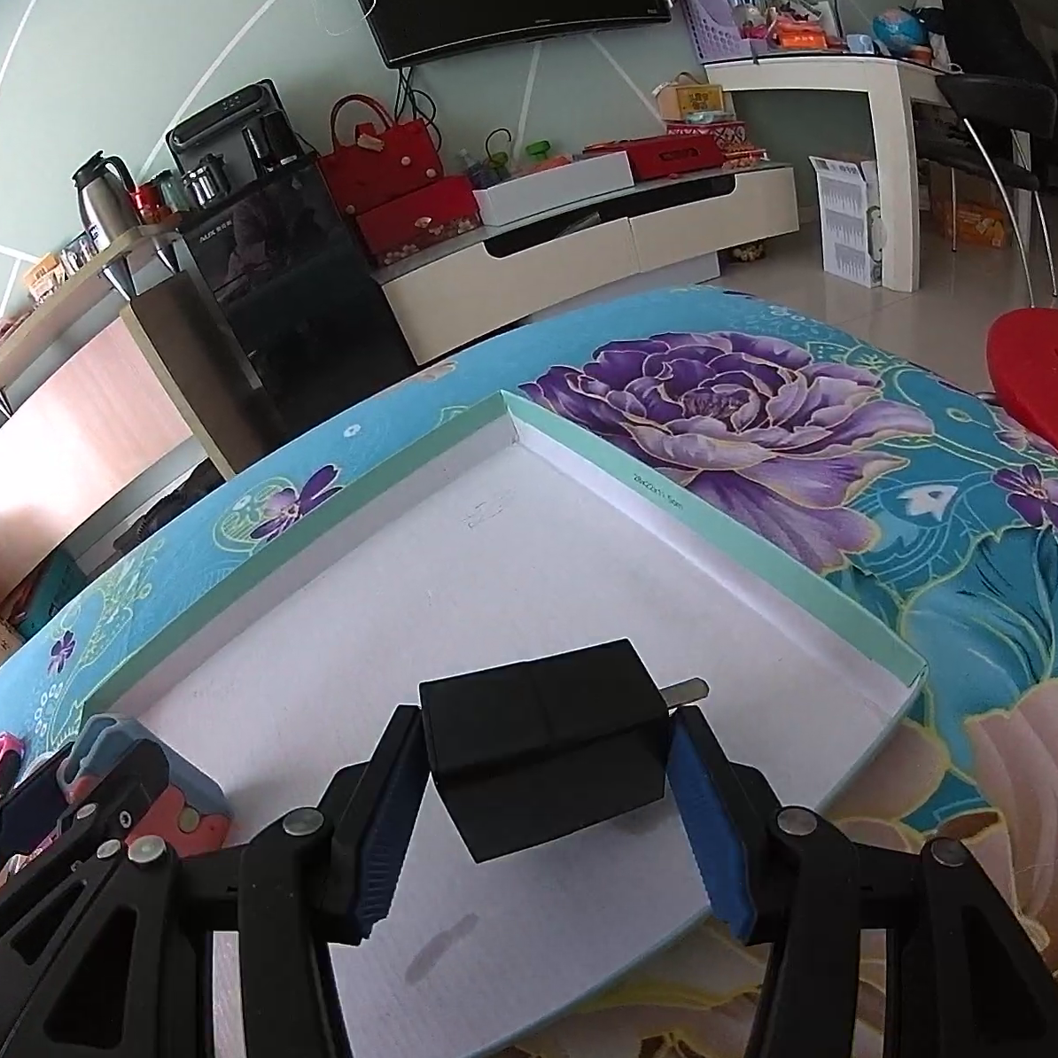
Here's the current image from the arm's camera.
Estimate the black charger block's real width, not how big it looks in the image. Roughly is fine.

approx. 5 cm

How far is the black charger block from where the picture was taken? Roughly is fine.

approx. 11 cm

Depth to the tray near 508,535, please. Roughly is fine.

approx. 23 cm

